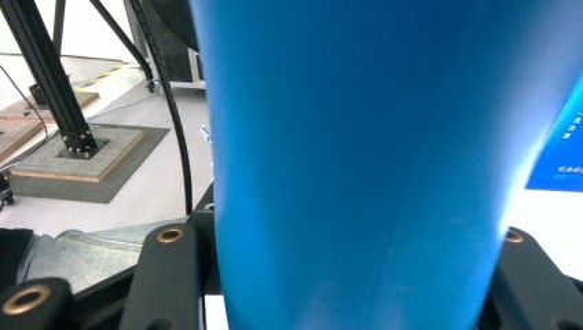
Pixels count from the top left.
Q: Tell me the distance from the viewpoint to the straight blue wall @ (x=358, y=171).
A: About 1.8 inches.
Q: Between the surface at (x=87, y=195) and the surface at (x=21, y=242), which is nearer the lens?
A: The surface at (x=21, y=242).
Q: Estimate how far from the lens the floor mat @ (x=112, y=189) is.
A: About 48.8 inches.
